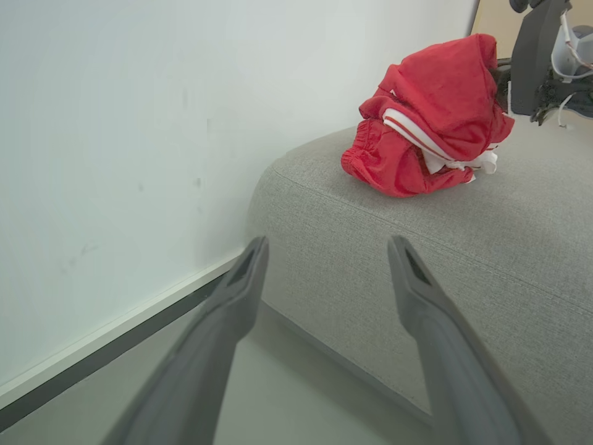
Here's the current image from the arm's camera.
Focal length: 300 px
1. Between the surface at <528, 349> and the surface at <86, 181>, which is at greater depth? Tell me briefly.
The farther one is the surface at <86, 181>.
2. Compared with the surface at <16, 132>, is the dark baseboard at <85, 364> closer to the camera?
no
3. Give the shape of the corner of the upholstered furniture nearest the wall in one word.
Rounded
4. i need the depth for the clothing at <433, 135>
I need it in inches. A rough figure will do. Tell me briefly.
It's about 12 inches away.
5. I'm checking: the grey seat at <486, 246> further than 20 inches from the camera?
no
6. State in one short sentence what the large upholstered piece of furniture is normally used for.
It is used for sitting on.
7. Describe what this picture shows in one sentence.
A crumpled red garment with white stripes lies on a grey upholstered seat next to a pale wall, with two gripper fingers in the foreground.
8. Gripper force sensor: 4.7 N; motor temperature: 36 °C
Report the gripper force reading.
4.7 N
